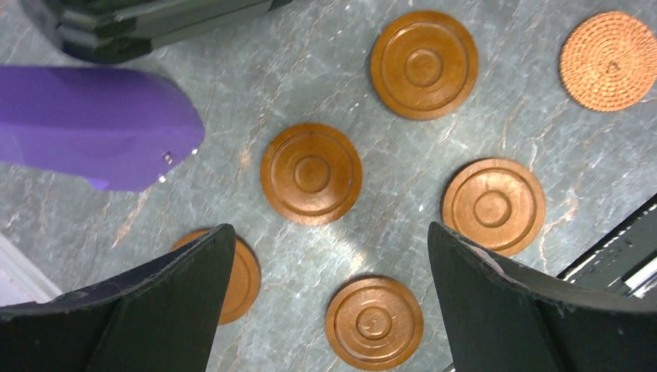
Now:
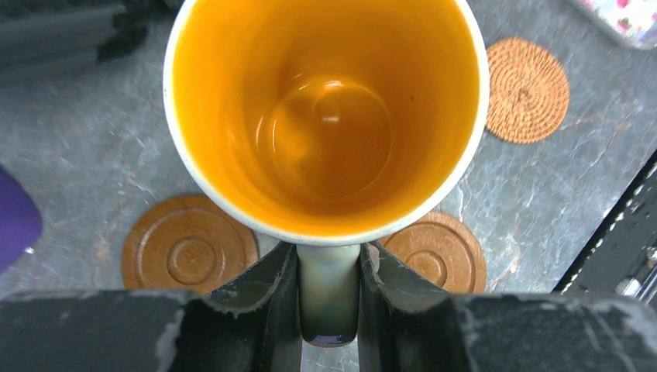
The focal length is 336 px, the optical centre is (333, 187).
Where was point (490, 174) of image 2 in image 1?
[564, 135]
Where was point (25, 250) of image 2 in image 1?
[192, 151]
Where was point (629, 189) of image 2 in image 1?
out of view
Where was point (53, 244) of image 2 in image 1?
[211, 149]
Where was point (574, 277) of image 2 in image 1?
[622, 232]
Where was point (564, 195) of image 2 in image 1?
[630, 162]
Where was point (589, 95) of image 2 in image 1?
out of view
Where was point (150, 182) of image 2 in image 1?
[284, 109]
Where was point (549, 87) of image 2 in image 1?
[641, 61]
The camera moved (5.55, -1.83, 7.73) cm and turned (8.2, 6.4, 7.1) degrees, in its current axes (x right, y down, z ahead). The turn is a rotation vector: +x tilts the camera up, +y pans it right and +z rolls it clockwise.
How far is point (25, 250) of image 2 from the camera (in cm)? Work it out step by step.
Match in image 1: (192, 151)
Lens distortion: small
Without the rotation = (192, 151) rotated by (-8.2, -6.4, -7.1) degrees = (145, 220)
Disparity in x = 145 - 25 = 120 px
Pixels from centre = 145 - 333 = -188 px
Depth = (focal length * move right - pixels from centre * move ahead) / disparity = (336 * 5.55 - (-188) * 7.73) / 120 = (1864.8 - (-1453.24)) / 120 = 3318.04 / 120 = 27.7 cm
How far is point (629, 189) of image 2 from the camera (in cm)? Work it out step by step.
Match in image 1: out of view, so can't triangulate
Estimated depth: about 32.3 cm
